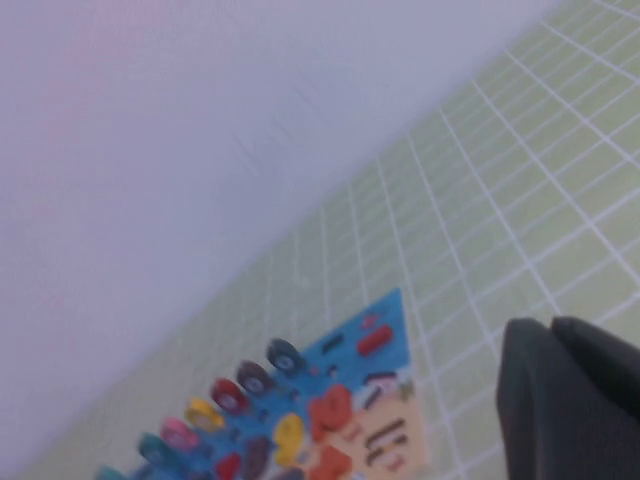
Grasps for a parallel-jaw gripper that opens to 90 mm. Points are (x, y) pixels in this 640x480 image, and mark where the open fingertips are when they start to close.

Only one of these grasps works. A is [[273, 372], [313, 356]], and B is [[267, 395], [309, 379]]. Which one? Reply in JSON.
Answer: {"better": "A", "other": "misses"}

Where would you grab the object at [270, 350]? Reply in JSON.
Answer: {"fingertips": [[272, 384], [313, 344]]}

